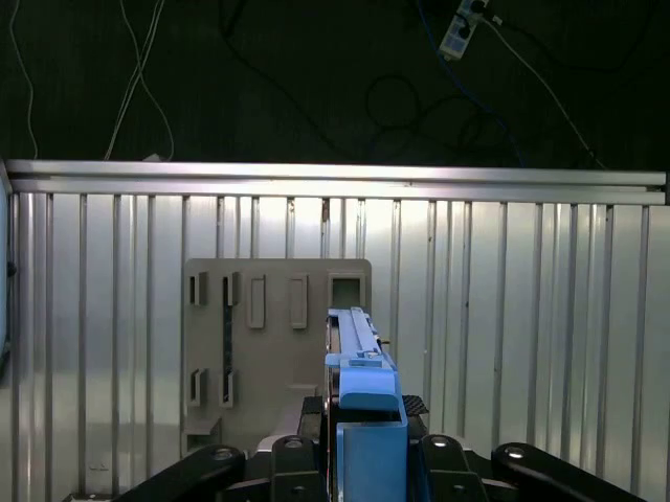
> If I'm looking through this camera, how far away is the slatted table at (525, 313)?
Around 46.2 cm
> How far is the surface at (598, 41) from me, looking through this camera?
Around 126.8 cm
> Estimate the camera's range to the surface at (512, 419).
Around 46.3 cm
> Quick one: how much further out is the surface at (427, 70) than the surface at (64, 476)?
Around 79.5 cm
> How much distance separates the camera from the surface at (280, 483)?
Around 9.2 cm
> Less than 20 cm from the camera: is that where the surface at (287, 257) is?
No
